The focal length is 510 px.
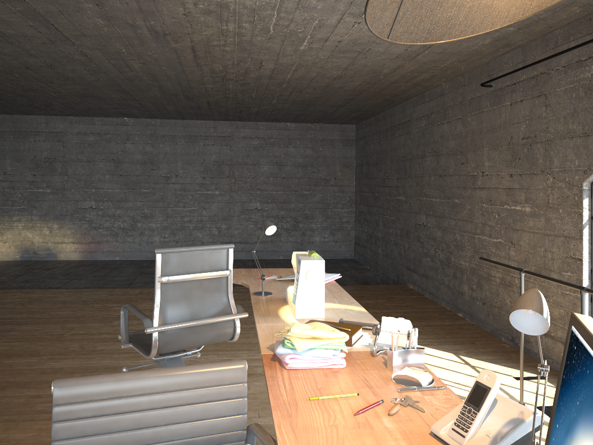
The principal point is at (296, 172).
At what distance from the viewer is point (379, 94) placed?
661 centimetres

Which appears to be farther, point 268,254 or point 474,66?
point 268,254

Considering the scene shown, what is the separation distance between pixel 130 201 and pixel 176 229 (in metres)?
0.98

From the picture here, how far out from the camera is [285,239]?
383 inches

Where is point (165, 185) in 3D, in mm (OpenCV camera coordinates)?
(-2418, 239, 9466)

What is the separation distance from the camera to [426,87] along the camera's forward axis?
610 centimetres

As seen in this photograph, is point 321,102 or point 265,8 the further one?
point 321,102

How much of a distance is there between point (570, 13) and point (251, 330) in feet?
11.8

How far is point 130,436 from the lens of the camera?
1272mm

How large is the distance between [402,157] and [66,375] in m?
5.03

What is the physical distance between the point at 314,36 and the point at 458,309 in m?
3.22

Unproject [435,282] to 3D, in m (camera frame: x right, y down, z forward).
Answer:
(1.62, 1.28, 5.96)

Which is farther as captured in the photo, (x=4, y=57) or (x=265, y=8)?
(x=4, y=57)

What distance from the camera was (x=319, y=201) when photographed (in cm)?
983

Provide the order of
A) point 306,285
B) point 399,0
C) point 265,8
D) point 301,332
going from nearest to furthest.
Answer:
point 399,0
point 301,332
point 306,285
point 265,8

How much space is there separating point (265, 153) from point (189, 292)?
7.13m

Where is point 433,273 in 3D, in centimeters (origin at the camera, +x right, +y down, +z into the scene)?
(162, 119, 603)

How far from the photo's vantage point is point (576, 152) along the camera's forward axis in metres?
3.57

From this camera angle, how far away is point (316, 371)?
1655 millimetres

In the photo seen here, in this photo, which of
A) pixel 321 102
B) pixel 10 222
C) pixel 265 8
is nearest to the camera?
pixel 265 8

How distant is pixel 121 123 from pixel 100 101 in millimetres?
1918

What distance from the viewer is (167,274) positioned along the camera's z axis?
2.58 metres

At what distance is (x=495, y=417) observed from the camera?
3.89 feet
